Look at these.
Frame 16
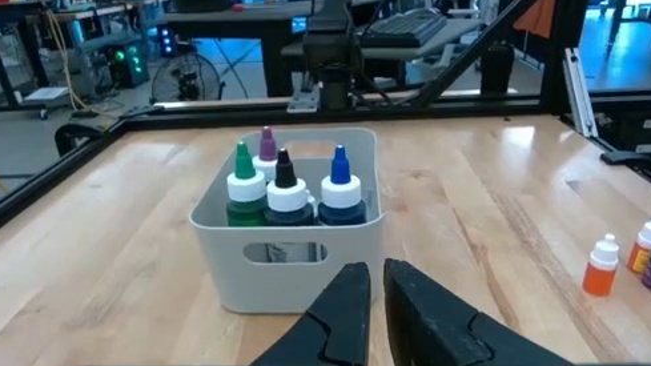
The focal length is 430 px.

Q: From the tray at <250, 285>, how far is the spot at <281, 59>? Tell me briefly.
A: Around 909 mm, point to point.
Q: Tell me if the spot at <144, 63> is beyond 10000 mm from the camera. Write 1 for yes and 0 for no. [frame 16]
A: 0
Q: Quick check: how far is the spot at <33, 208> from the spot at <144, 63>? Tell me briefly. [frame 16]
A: Somewhere around 4531 mm.
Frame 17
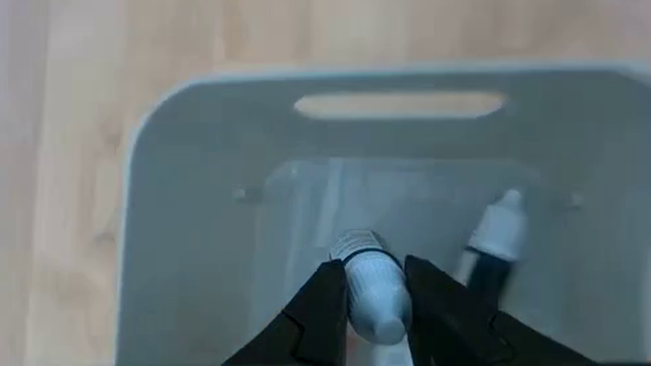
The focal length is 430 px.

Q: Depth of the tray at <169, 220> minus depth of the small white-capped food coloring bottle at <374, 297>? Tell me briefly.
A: By about 47 mm.
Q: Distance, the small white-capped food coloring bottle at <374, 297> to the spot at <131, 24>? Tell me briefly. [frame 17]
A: About 190 mm apart.
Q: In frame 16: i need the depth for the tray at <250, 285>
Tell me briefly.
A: Depth: 305 mm.
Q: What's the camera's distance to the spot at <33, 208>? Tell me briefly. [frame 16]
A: The depth is 515 mm.
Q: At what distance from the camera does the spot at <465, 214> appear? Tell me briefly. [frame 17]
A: That's 166 mm.
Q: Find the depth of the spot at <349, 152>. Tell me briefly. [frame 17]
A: Its depth is about 174 mm.
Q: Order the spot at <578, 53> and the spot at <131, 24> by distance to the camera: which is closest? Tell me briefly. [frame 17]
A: The spot at <578, 53> is the nearer one.
